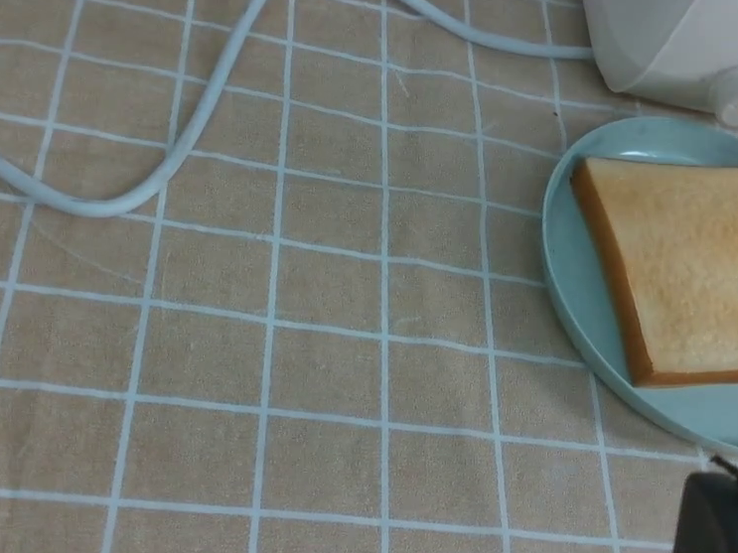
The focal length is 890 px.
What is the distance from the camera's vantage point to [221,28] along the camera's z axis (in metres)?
0.43

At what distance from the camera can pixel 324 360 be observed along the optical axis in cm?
35.3

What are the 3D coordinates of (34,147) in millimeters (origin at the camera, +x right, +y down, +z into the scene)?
(-133, -51, 365)

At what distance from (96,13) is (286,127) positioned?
97mm

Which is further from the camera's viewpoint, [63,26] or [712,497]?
[63,26]

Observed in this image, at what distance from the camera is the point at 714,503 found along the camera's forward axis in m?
0.10

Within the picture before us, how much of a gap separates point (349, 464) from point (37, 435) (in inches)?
4.32

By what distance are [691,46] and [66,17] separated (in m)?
0.29

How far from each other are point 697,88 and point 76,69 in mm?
296

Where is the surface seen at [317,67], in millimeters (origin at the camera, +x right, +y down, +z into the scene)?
(-24, -100, 432)

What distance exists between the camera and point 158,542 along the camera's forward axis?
11.82 inches

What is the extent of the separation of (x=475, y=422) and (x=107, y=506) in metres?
0.14

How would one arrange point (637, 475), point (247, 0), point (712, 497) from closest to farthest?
point (712, 497)
point (637, 475)
point (247, 0)

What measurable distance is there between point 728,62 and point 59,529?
36.2 centimetres

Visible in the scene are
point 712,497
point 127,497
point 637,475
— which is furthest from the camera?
point 637,475

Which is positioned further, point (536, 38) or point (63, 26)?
point (536, 38)

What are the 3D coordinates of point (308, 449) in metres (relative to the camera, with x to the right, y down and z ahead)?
(-0.023, 0.064, 0.332)

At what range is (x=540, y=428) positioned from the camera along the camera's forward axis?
36.6 cm

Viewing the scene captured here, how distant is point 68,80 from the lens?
0.39m

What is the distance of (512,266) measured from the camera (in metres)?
0.40

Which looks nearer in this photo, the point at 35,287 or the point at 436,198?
the point at 35,287

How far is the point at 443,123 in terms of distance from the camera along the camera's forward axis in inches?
17.22

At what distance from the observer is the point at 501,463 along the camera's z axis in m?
0.35
